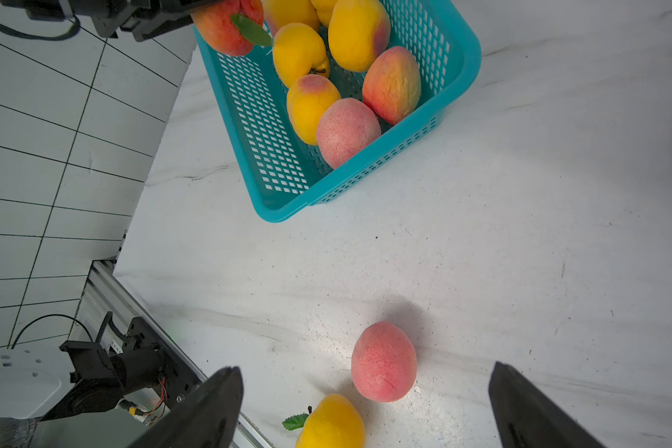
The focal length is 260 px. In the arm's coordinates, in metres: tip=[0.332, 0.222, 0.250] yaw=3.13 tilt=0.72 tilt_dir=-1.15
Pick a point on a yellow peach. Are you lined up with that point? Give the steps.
Yellow peach: pixel (330, 432)
Where the gripper would land if it went straight down: (431, 314)
Error right in the picture ≈ -0.103 m
Error up in the picture ≈ -0.112 m
Picture right, in the arm's axes = (cos(yaw), sin(yaw)) = (cos(3.13), sin(3.13)) = (-1.000, 0.012)
Picture up, in the arm's axes = (-sin(yaw), cos(yaw)) = (-0.012, -1.000)
Move = error right × picture right + error up × picture up = -0.103 × (-1.000, 0.012) + (-0.112) × (-0.012, -1.000) = (0.104, 0.111) m
New position = tip + move = (0.332, 0.222) + (0.104, 0.111) = (0.436, 0.333) m
Length of the move = √(0.104² + 0.111²) = 0.152 m
Lined up (within 0.02 m)? 0.152 ≥ 0.02, so no
